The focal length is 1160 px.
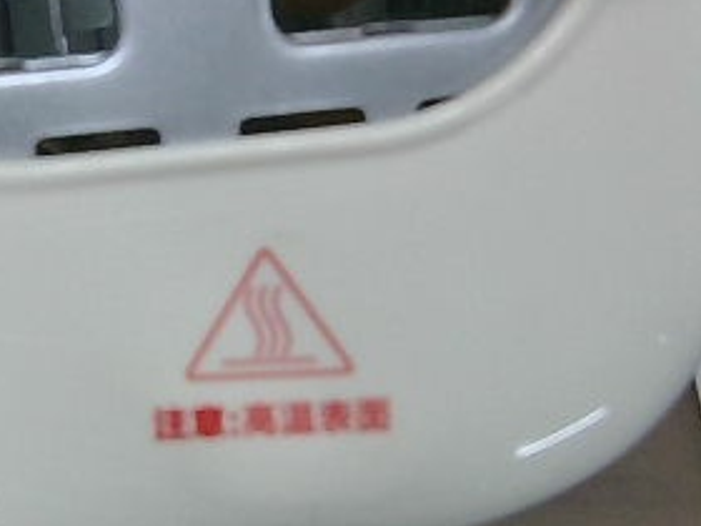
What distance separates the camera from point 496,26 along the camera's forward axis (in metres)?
0.12

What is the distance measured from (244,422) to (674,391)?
1.94 inches

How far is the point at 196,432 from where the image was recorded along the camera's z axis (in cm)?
12.2

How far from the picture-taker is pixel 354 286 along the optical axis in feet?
0.40

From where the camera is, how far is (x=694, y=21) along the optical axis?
124 millimetres

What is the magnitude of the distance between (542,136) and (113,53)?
0.150ft

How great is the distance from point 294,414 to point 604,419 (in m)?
0.04

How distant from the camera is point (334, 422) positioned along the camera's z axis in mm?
123

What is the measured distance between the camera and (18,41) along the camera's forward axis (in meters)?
0.15

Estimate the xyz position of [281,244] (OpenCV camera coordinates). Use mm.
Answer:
(-7, -2, 121)

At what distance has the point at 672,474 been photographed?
0.972ft

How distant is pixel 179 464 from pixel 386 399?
2.3cm

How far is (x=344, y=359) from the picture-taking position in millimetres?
123

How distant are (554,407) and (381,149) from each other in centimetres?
3.4

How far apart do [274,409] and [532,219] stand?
34mm

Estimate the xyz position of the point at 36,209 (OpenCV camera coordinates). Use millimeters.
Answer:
(-33, -6, 118)

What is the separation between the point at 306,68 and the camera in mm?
123

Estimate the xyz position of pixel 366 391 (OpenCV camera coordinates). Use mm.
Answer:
(2, 14, 123)
